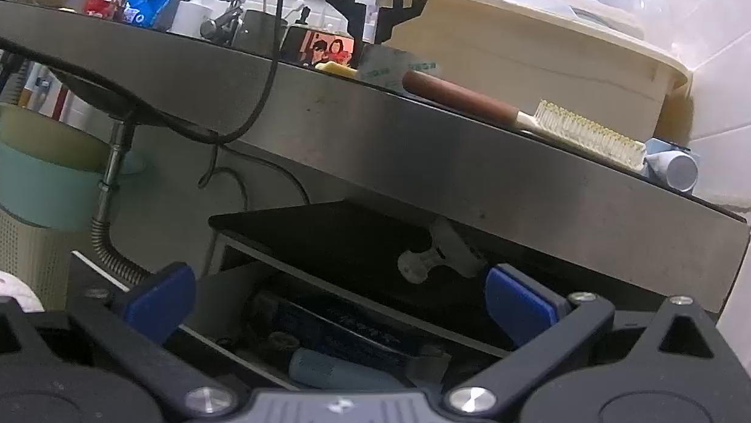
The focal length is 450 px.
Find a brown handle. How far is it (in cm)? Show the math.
Pixel: (427, 86)
Opposite edges: (402, 78), (516, 119)
Apparent span = √((516 − 402)² + (119 − 78)²) = 121 px
Physical span ≈ 10.0 cm
Depth = focal length × physical span ÷ apparent span = 450 × 10.0 ÷ 121 = 37.2 cm
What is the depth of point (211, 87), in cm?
37.9
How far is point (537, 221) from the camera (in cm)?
29.2
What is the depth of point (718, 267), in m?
0.24
